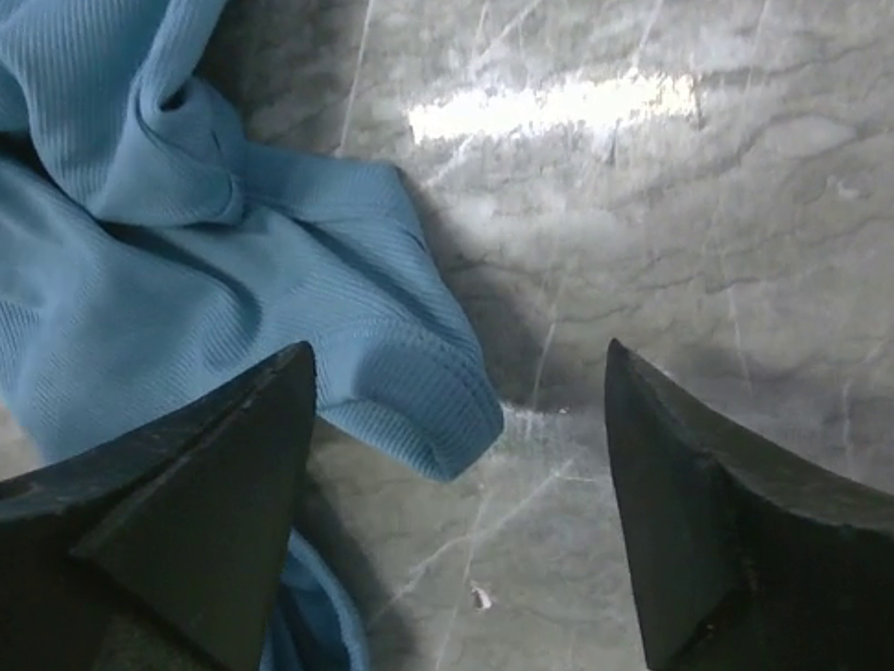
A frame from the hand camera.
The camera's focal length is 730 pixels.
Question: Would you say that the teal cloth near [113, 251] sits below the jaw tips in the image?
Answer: no

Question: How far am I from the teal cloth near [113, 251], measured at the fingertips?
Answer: 11.2 centimeters

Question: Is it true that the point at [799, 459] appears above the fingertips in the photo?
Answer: no

